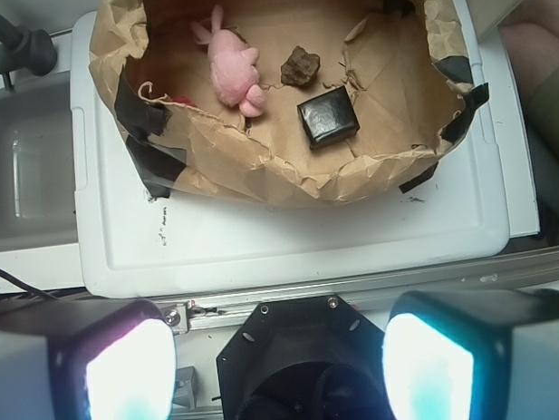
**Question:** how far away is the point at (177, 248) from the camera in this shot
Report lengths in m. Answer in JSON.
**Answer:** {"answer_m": 0.280}

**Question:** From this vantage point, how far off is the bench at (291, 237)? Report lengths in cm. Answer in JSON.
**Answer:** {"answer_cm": 28.2}

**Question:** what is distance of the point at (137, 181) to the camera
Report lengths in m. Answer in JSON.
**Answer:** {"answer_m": 0.284}

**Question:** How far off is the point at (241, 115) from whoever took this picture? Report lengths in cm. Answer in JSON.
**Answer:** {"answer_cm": 28.1}

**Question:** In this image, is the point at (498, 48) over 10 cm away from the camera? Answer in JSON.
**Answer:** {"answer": true}

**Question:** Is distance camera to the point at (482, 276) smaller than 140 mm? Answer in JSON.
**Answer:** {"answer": false}

